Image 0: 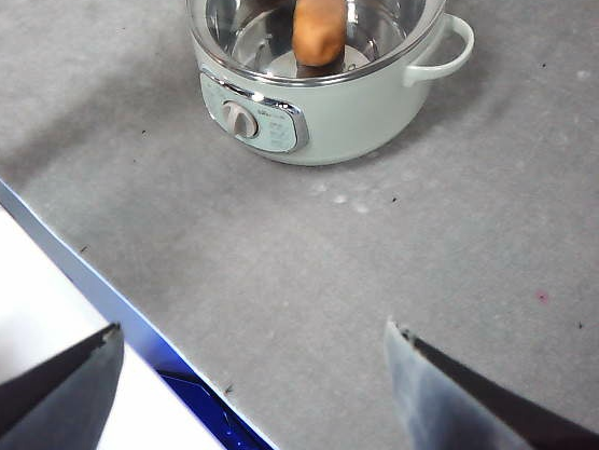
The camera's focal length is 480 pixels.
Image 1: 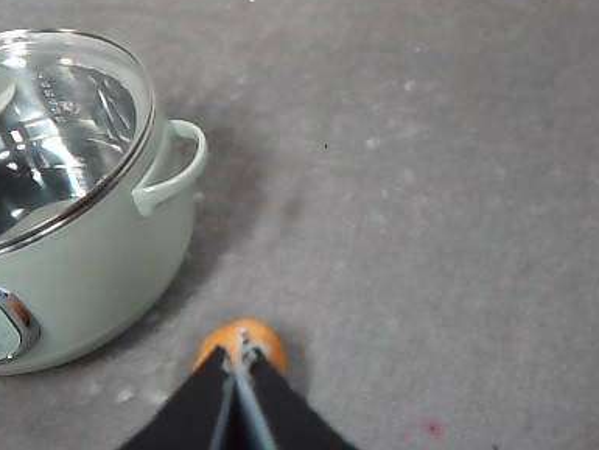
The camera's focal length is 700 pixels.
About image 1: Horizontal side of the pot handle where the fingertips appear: right
